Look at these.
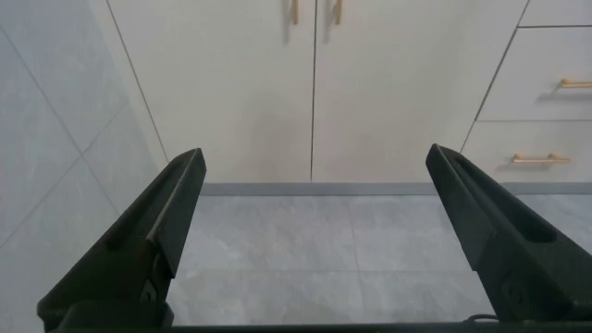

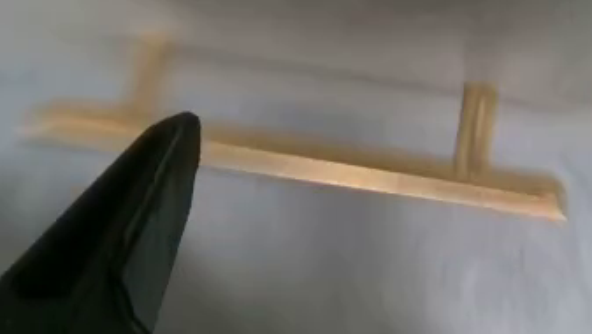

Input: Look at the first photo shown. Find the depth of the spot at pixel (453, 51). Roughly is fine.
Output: 24 inches.
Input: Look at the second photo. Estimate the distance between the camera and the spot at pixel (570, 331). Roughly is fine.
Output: 19 inches.
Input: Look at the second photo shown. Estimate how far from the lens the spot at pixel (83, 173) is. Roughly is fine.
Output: 24 inches.
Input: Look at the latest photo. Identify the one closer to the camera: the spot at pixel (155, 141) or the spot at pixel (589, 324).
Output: The spot at pixel (155, 141).
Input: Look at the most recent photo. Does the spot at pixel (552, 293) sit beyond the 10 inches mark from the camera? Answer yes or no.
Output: Yes.
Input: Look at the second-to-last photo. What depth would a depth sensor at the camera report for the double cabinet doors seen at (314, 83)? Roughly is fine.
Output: 25 inches.
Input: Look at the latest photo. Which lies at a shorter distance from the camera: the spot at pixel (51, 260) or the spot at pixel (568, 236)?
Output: The spot at pixel (51, 260).
